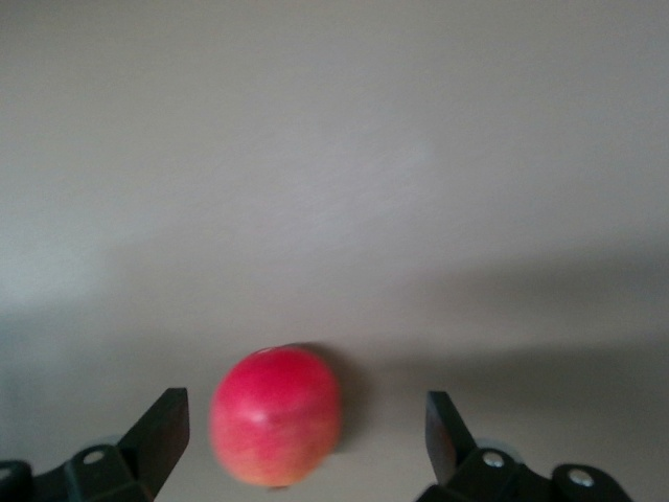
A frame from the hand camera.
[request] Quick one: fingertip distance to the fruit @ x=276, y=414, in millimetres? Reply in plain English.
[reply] The fruit @ x=276, y=414 sits 54 mm from the gripper's fingertips.
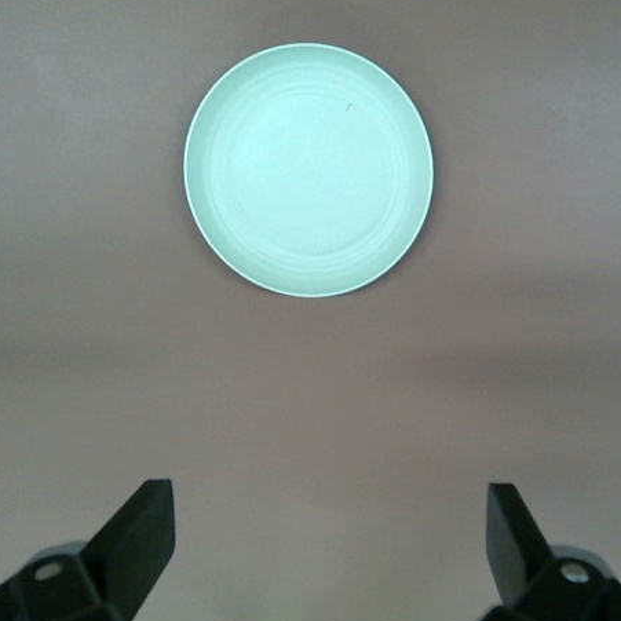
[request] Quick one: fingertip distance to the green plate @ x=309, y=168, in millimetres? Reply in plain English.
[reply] The green plate @ x=309, y=168 sits 390 mm from the gripper's fingertips.
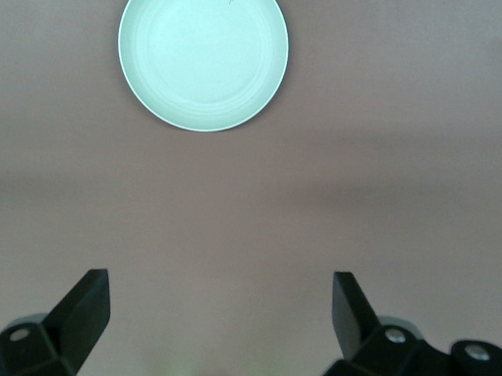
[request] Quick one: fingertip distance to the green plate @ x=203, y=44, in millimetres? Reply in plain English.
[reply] The green plate @ x=203, y=44 sits 415 mm from the gripper's fingertips.
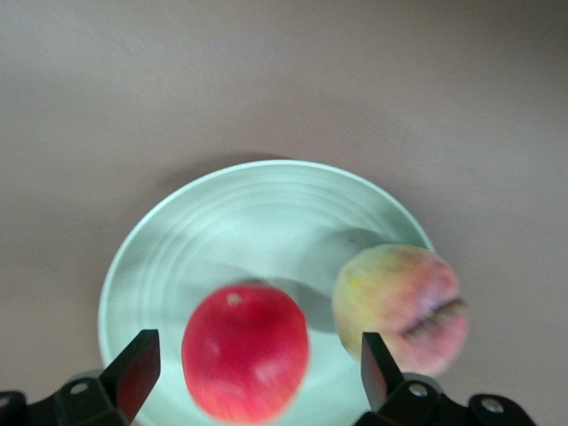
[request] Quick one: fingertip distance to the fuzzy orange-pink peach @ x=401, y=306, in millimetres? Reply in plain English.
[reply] The fuzzy orange-pink peach @ x=401, y=306 sits 76 mm from the gripper's fingertips.
